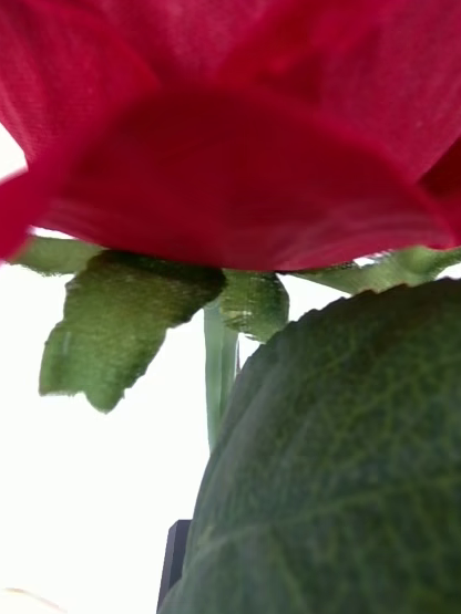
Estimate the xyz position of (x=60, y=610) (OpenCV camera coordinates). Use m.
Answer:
(-0.124, 0.223, 0.306)

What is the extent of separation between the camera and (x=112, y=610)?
30.9 cm

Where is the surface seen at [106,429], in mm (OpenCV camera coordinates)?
(-87, 86, 300)

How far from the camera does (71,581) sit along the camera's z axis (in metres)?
0.305

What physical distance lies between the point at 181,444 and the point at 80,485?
78 mm

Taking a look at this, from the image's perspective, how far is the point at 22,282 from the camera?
29.0 centimetres

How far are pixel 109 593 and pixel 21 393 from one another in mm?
161

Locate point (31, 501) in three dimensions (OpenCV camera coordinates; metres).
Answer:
(-0.142, 0.139, 0.300)

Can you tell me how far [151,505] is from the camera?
30.6 centimetres

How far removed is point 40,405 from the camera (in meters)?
0.296

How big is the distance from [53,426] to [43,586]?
0.398 feet

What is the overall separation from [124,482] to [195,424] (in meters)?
0.066

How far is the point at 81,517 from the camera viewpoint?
303mm

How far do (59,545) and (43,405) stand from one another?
0.343 ft

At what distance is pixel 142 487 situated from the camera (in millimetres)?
304

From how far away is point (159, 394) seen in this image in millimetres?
301

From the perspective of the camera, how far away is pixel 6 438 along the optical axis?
0.296 metres

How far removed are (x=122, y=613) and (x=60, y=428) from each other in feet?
0.481
